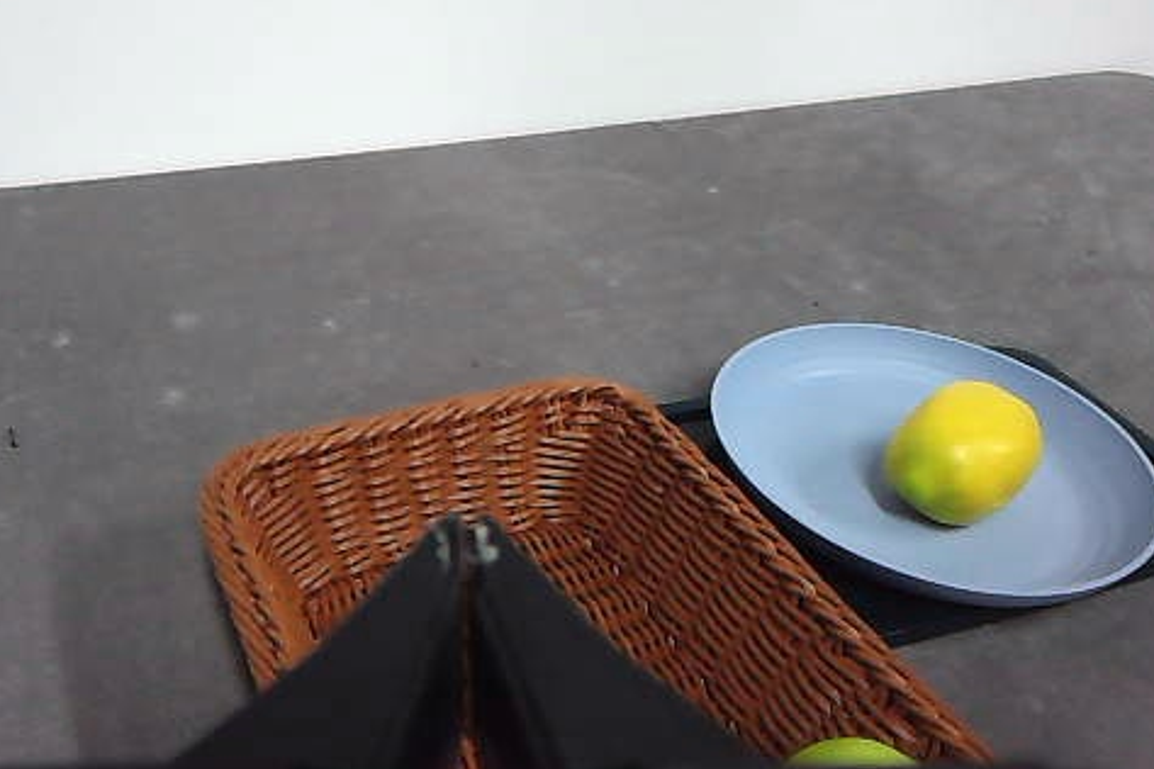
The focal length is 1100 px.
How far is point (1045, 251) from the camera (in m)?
0.746
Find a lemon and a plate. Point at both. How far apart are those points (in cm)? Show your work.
Lemon: at (960, 451), depth ≈ 47.3 cm
Plate: at (814, 429), depth ≈ 55.4 cm
Gap across the image ≈ 3.6 cm
Depth gap = 55.4 - 47.3 = 8.1 cm
Total distance = √(gap across the image² + depth gap²) = √(3.6² + 8.1²) = 8.9 cm
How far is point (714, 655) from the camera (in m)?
0.413
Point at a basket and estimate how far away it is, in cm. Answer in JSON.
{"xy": [595, 502], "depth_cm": 47.7}
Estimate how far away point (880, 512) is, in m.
0.505
